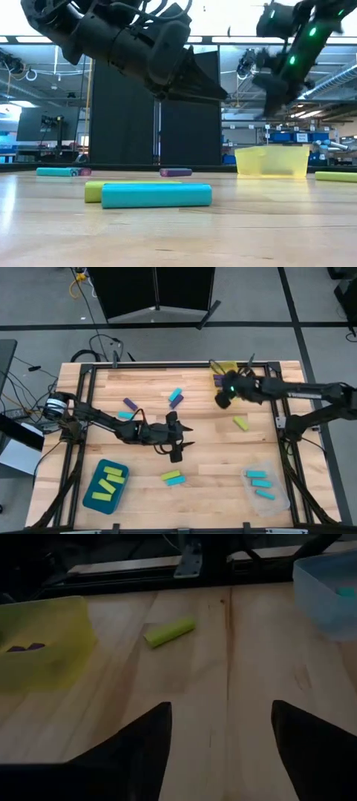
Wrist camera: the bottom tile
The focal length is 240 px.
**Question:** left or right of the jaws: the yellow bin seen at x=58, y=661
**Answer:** Looks like left.

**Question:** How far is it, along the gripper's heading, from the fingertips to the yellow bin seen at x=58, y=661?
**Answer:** I'd say 6.9 inches.

